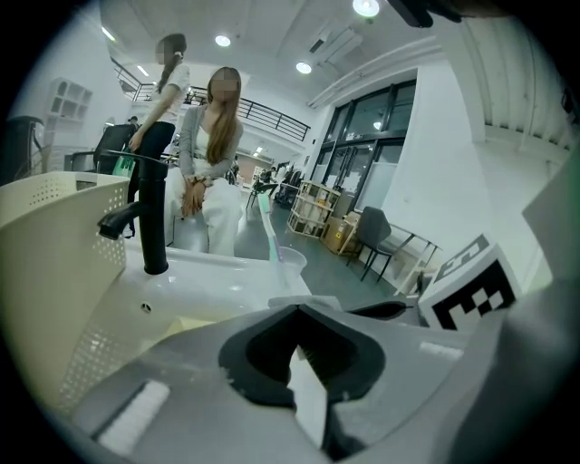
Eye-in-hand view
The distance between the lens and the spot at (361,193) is 285.2 centimetres.
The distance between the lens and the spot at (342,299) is 111.0 centimetres.
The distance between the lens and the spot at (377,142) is 241.1 centimetres.
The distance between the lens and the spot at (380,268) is 184.8 centimetres.
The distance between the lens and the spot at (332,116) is 387.0 centimetres.
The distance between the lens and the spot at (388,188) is 227.3 centimetres.
